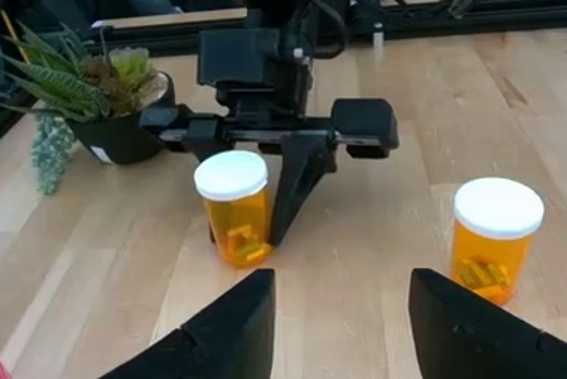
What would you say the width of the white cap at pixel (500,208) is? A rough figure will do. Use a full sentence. The white cap at pixel (500,208) is approximately 44 mm in width.
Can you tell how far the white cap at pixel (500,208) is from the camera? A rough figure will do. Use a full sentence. The estimated depth of the white cap at pixel (500,208) from the camera is 255 mm.
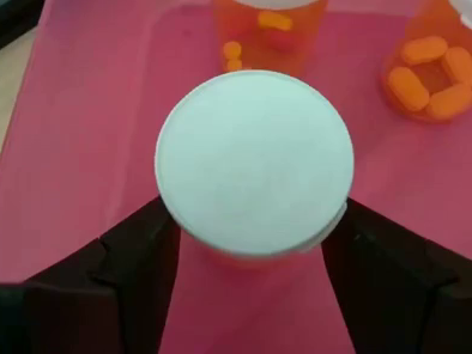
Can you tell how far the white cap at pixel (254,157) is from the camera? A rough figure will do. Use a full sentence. The estimated depth of the white cap at pixel (254,157) from the camera is 77 mm.
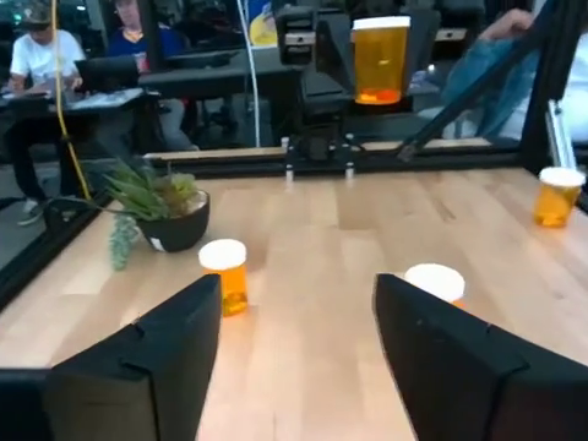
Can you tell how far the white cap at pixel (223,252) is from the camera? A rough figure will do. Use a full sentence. The estimated depth of the white cap at pixel (223,252) from the camera is 385 mm.
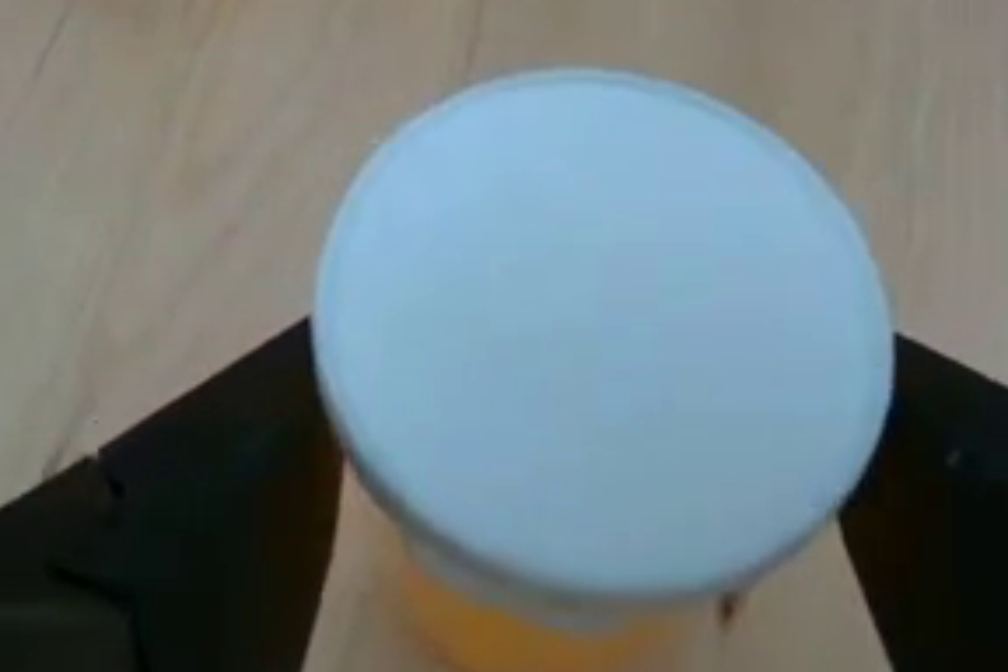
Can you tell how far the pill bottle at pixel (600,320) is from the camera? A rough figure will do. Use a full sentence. The estimated depth of the pill bottle at pixel (600,320) from the camera is 85 mm.
